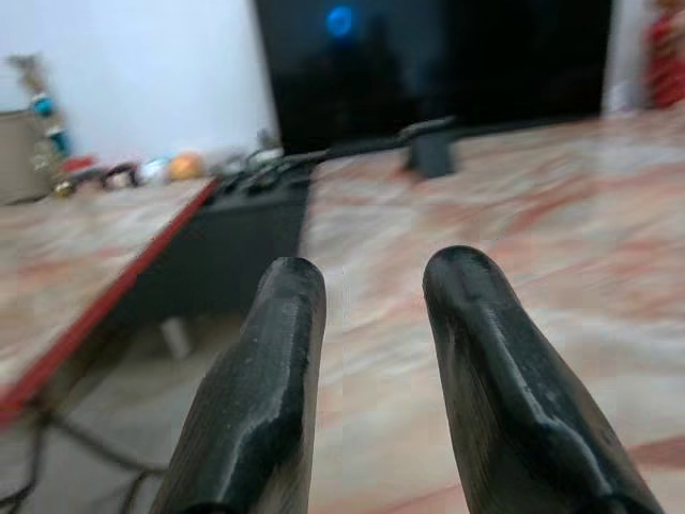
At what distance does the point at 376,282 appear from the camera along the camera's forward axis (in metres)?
0.391

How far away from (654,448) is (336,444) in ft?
0.488

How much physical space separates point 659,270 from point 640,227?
0.087 meters

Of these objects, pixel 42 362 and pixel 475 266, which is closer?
pixel 475 266

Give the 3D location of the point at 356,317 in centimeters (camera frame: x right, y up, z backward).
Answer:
(1.0, -4.5, -34.1)

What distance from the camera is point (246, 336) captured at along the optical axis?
70 mm

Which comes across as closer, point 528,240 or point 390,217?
point 528,240

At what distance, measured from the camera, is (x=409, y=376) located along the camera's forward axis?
26.9cm

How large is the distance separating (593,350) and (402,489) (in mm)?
148

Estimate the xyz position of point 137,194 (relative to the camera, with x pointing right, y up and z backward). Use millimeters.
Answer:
(-418, 133, -883)

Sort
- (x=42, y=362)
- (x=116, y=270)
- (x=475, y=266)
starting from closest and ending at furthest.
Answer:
(x=475, y=266) → (x=42, y=362) → (x=116, y=270)

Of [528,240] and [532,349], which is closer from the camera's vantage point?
[532,349]

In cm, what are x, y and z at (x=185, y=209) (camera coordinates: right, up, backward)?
(-27.2, 8.7, -75.0)

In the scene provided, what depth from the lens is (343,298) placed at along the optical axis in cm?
37.4

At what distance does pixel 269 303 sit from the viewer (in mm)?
79

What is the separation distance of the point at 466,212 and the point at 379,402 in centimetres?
31.4

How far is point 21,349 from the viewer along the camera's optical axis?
1.244 feet

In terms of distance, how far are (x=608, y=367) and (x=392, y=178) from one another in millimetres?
499

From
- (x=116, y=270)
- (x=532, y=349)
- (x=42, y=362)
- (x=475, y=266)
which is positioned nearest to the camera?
(x=532, y=349)

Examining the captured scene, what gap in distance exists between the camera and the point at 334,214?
0.583 metres

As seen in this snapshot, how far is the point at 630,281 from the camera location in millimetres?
329

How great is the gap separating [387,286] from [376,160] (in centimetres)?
49.7

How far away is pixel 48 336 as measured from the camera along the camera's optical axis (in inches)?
15.42
